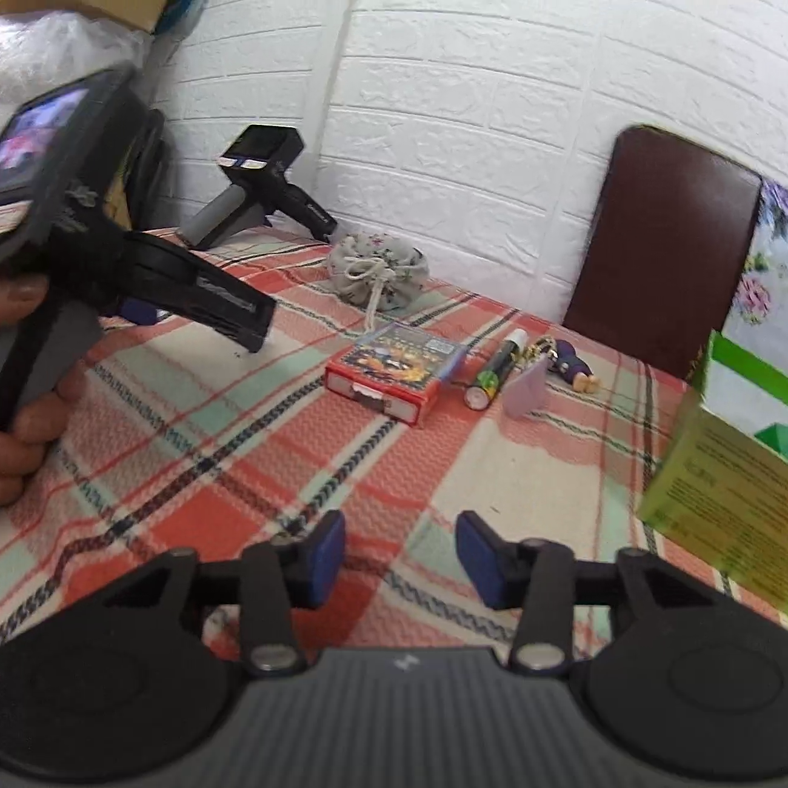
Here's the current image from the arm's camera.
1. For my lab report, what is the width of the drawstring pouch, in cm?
7.8
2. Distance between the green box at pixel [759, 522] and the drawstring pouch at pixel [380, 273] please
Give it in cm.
29.0
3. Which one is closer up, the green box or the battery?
green box
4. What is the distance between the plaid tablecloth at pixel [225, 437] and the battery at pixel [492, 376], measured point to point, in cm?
15.6
